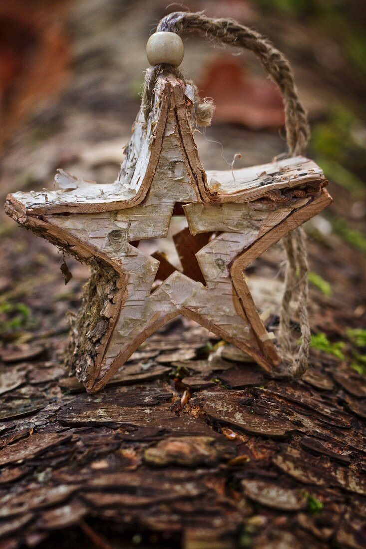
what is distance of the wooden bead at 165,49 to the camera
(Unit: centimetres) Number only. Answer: 19.7
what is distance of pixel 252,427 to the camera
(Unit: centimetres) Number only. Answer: 19.7
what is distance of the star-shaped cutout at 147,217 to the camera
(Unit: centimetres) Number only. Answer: 20.6
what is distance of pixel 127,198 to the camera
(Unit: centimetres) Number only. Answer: 20.1
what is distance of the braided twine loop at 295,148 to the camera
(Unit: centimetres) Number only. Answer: 24.1
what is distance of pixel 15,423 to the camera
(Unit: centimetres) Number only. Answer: 20.6
